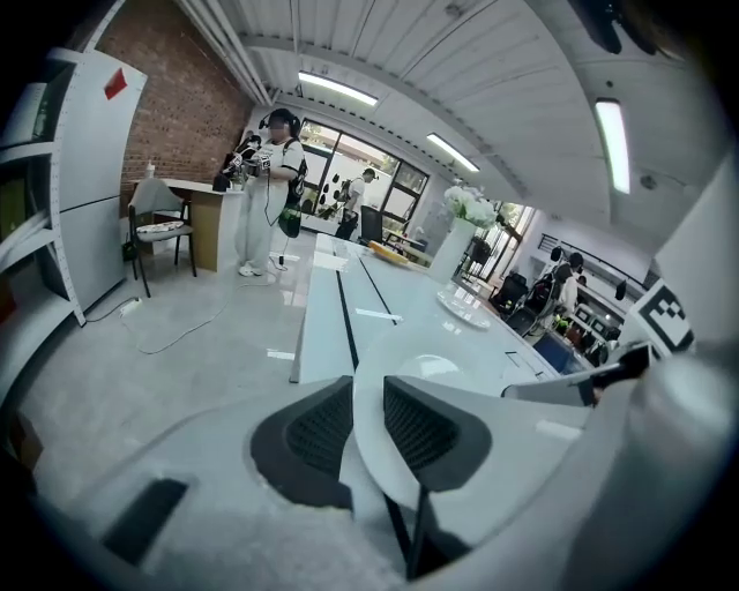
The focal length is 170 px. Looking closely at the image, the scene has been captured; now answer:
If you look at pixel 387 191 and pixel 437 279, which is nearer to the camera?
pixel 437 279

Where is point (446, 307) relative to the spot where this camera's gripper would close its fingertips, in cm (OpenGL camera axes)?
(17.5, 1.2, -28.0)

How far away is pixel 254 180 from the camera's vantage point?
1105mm

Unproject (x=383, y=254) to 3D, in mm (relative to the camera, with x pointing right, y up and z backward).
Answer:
(48, 114, -546)

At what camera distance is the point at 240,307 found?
1.168 m

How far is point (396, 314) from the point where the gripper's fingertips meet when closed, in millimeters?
169

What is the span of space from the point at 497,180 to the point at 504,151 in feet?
3.290

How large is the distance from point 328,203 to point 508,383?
4.582m

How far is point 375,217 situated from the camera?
1.996 meters

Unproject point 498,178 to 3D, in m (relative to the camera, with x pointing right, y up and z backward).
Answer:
(2.669, 2.315, -2.731)

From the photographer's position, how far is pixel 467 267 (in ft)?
17.528

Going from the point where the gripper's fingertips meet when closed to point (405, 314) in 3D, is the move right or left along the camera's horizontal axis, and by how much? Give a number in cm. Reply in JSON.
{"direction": "right", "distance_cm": 5.4}

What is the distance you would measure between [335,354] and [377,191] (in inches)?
186.24

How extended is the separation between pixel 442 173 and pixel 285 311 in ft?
16.181

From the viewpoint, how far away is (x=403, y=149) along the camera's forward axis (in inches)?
136.21

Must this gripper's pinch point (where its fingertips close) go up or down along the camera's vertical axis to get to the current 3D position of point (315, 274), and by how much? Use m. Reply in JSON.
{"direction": "up", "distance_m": 0.081}

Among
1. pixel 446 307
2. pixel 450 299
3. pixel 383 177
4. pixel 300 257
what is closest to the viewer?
pixel 446 307

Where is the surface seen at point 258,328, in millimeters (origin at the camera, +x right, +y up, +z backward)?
(-777, -269, -1086)

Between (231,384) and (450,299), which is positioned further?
(231,384)

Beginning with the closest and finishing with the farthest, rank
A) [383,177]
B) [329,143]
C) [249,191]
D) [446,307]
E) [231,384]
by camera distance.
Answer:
[446,307]
[231,384]
[249,191]
[329,143]
[383,177]

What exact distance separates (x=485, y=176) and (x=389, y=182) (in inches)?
90.75

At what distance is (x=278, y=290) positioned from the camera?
61.37 inches

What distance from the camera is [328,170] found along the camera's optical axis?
11.853 ft

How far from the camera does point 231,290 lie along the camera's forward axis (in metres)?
1.274

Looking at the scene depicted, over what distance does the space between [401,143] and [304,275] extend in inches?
153.13

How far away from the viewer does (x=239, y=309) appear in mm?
1141
